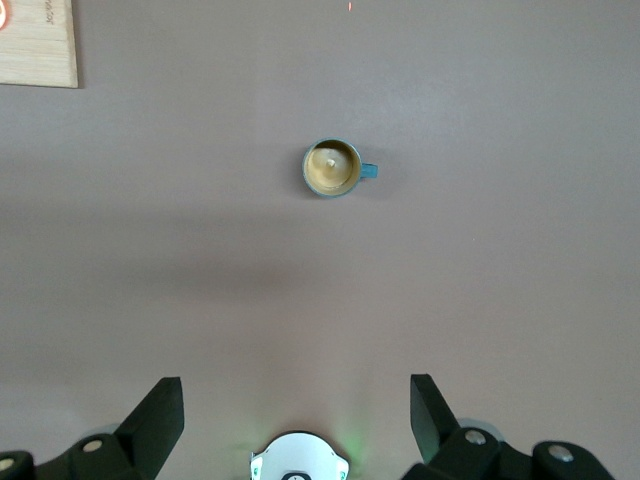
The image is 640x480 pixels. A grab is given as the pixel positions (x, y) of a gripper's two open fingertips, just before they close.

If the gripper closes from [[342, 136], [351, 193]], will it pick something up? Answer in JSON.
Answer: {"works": true}

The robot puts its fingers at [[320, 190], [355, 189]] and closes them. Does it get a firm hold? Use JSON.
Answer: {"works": false, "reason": "slips"}

